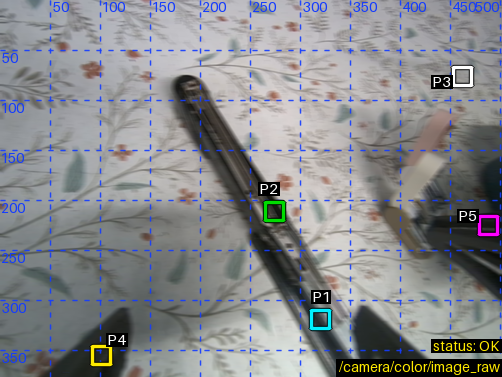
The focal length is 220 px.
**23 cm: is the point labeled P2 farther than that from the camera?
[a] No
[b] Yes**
a

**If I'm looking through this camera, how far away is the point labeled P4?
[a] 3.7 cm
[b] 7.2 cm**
b

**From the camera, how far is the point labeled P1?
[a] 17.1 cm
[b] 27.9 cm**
a

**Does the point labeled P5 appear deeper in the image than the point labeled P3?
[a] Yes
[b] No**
b

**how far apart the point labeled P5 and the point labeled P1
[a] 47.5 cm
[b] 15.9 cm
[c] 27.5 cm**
b

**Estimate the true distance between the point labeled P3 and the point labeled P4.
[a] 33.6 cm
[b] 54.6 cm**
b

